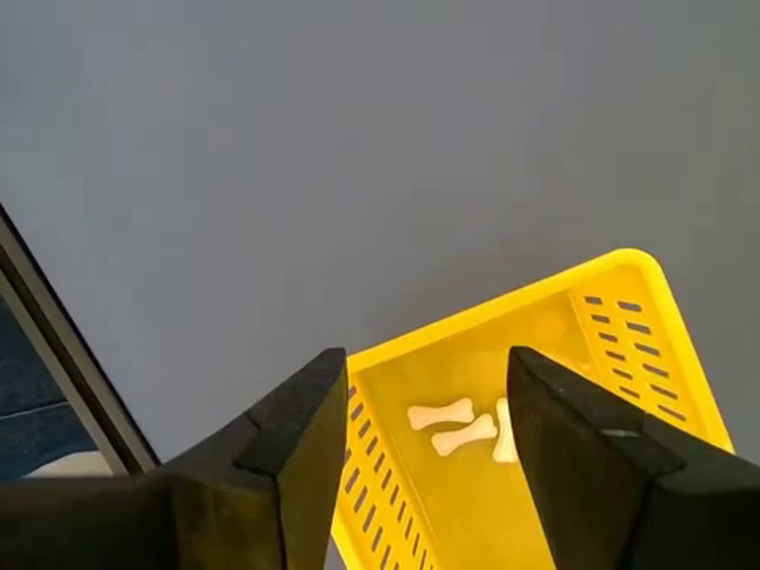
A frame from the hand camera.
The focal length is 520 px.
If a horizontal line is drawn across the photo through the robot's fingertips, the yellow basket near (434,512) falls below it.
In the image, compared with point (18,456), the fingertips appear higher.
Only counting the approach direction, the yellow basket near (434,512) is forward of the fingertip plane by 6.9 centimeters.
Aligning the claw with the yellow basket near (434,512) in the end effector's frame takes 0.9 centimeters to the right and 10.5 centimeters down.
